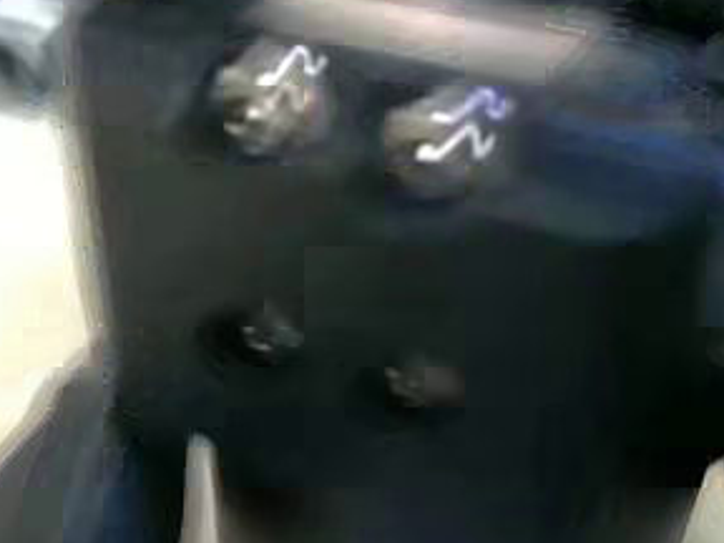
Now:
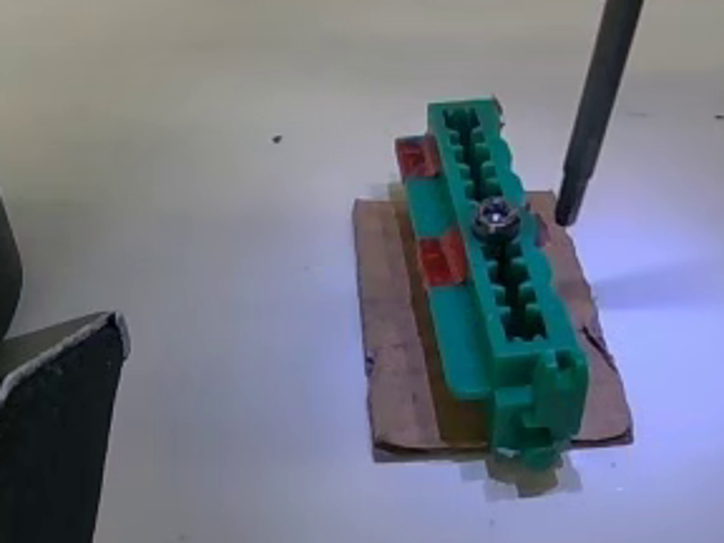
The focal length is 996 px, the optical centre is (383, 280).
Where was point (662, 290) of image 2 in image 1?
out of view
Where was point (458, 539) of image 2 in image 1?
out of view
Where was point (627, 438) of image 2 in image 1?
out of view
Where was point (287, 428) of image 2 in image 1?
out of view
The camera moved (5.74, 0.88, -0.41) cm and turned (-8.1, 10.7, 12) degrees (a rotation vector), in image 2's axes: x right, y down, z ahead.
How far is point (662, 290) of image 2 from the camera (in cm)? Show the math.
Match in image 1: out of view, so can't triangulate
Estimated depth ~ 12.1 cm
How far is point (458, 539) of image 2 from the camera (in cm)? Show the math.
Match in image 1: out of view, so can't triangulate
Estimated depth ~ 9.8 cm
